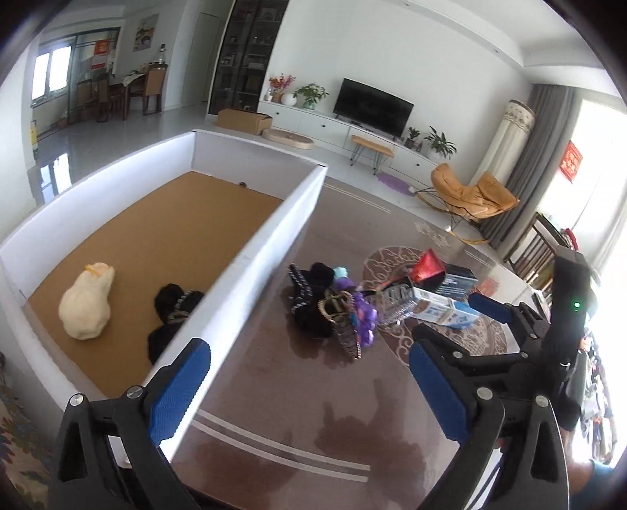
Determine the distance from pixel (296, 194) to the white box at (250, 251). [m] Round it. approx 0.13 m
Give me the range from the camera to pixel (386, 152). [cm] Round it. Estimated at 235 cm.
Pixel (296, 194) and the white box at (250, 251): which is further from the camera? Pixel (296, 194), I'd say.
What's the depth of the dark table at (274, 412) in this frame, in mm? Somewhere near 211 mm.
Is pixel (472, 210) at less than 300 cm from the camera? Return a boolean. True
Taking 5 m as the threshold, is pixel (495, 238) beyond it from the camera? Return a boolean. False
